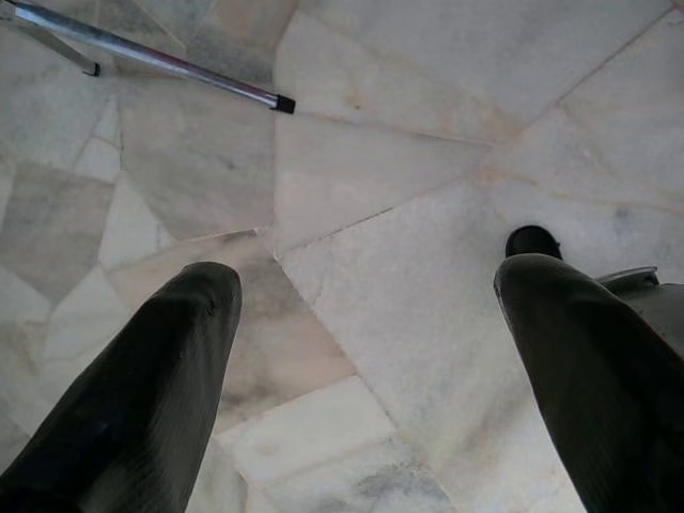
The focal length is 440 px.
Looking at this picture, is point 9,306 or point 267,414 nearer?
point 267,414

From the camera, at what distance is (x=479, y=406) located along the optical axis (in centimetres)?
63.8

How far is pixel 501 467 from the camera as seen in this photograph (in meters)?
0.638

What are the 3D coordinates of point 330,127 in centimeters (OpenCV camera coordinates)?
(-2.6, -19.7, 66.1)

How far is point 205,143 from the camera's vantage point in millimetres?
722

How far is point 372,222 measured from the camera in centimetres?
65.8

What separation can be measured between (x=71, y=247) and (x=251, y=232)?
1.331ft

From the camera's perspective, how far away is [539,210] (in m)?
0.599

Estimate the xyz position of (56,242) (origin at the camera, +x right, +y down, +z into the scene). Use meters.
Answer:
(-0.577, -0.032, 0.857)

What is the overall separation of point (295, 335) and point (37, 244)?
584 millimetres

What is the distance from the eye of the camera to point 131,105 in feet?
2.502

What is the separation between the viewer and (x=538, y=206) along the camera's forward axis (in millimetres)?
599

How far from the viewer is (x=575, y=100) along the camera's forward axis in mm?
579

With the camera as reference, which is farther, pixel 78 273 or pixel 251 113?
pixel 78 273

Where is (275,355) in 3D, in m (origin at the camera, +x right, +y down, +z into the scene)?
(-0.120, 0.162, 0.725)

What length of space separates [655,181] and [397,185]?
0.335m

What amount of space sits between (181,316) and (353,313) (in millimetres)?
612

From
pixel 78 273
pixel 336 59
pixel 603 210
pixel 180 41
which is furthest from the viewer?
pixel 78 273

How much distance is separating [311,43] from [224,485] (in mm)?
766

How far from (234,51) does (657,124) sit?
613 mm

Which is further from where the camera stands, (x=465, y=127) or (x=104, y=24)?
(x=104, y=24)

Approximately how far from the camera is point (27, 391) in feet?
3.026

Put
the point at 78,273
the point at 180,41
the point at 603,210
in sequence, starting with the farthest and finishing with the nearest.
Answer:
the point at 78,273, the point at 180,41, the point at 603,210
